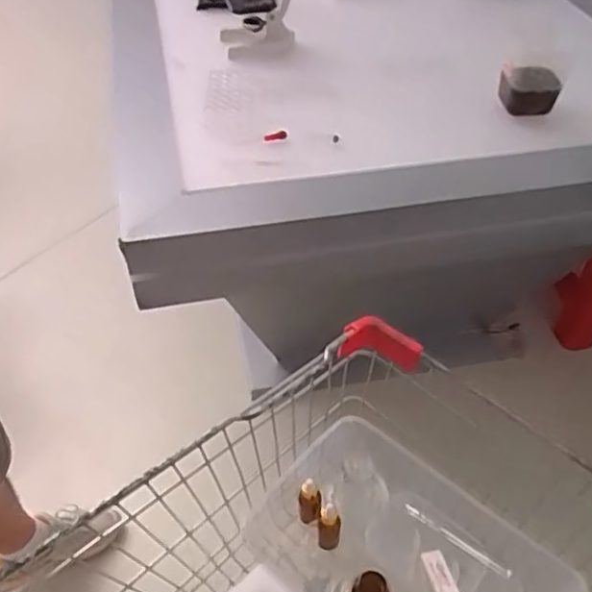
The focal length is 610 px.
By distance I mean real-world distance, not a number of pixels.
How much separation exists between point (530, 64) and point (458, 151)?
20.4cm

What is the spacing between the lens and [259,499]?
0.806 meters

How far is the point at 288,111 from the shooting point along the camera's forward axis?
44.56 inches

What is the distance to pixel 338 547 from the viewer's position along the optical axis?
85.4 cm

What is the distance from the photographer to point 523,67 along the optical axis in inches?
42.96

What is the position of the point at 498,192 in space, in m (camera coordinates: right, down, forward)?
(0.325, -0.166, 0.992)

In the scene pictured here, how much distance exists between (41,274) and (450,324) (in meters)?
1.196

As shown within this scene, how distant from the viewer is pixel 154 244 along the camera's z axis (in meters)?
0.907

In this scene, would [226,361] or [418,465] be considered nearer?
[418,465]

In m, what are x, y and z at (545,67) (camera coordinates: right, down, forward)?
(0.434, -0.398, 1.082)

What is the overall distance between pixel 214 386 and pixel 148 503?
1.100 m

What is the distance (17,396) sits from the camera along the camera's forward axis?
166.9 cm

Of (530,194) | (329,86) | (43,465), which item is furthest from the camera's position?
(43,465)

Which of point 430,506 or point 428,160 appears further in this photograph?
point 428,160

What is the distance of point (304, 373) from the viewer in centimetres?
68.5

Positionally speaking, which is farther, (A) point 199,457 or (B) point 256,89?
(B) point 256,89

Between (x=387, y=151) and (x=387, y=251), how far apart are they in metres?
0.176

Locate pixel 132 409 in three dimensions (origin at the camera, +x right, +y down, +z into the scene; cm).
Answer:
(-46.0, 31.9, 169.6)

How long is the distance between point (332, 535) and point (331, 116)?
69.6 centimetres

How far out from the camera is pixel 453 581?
75.6 cm

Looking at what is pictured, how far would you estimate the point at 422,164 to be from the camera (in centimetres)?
103.7

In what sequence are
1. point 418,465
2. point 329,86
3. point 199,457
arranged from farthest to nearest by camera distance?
1. point 329,86
2. point 418,465
3. point 199,457

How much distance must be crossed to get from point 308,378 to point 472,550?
330mm
